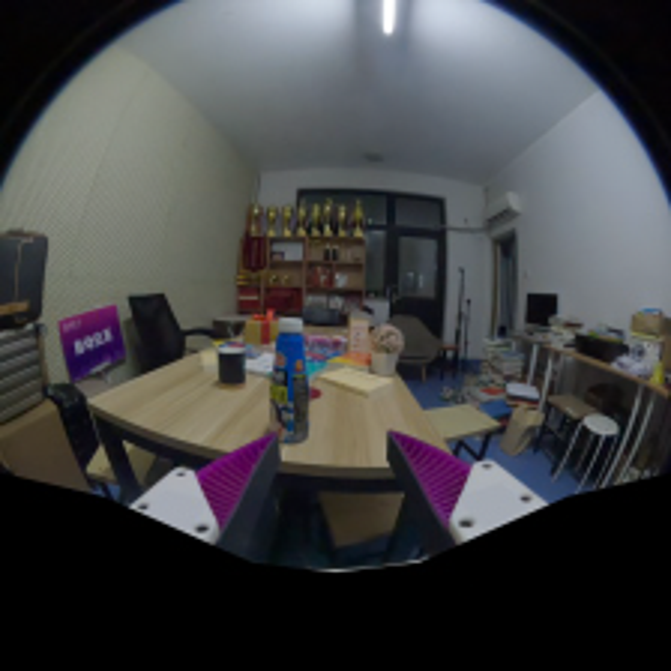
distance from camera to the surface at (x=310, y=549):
84 centimeters.
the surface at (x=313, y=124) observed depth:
231 centimeters.
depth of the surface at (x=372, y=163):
333 centimeters.
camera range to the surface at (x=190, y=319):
255 centimeters.
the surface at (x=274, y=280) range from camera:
366 centimeters.
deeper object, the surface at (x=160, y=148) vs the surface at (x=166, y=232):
The surface at (x=166, y=232).
